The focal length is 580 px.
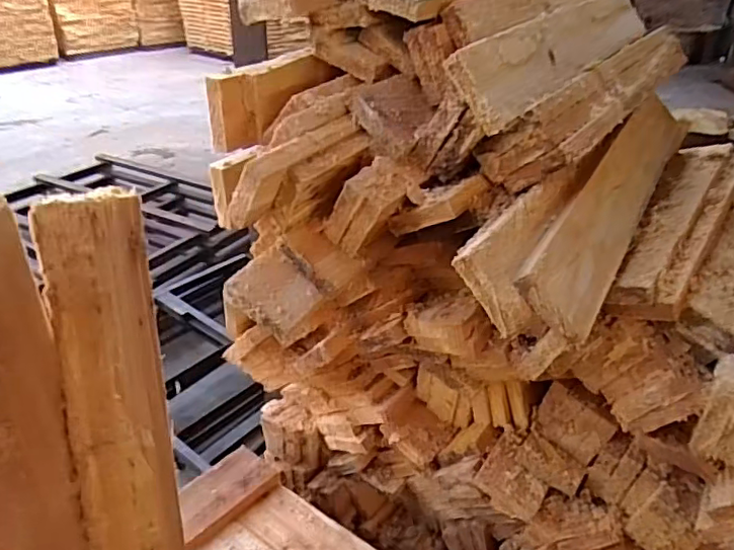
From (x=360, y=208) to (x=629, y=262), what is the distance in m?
0.266

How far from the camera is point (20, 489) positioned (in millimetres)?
207

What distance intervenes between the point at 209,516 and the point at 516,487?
368 millimetres

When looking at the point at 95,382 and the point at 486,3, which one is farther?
the point at 486,3

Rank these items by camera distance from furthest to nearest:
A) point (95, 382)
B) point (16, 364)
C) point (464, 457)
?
point (464, 457) → point (95, 382) → point (16, 364)

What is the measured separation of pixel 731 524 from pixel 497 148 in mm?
396

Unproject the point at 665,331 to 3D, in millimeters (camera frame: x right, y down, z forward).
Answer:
(289, 55, 551)

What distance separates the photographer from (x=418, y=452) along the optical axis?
0.705m

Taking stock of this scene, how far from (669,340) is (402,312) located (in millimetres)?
266

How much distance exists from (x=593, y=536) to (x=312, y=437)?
38.5cm

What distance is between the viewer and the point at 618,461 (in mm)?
596

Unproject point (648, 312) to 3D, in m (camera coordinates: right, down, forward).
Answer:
(0.256, 0.034, 0.520)

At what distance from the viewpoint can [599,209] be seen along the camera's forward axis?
0.551 metres

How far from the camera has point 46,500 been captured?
0.728 feet

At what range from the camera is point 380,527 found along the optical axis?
0.830 meters

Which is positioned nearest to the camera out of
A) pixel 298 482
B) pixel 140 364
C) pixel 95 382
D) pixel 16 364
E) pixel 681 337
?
pixel 16 364

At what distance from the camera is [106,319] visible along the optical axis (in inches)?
9.24

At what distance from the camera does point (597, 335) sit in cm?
54.5

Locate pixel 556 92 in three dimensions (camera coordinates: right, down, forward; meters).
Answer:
(0.175, -0.168, 0.539)

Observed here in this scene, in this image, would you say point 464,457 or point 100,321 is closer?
point 100,321

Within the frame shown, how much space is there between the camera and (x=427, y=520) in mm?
825

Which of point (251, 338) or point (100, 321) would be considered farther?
point (251, 338)

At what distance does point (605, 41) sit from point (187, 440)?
1.788 meters
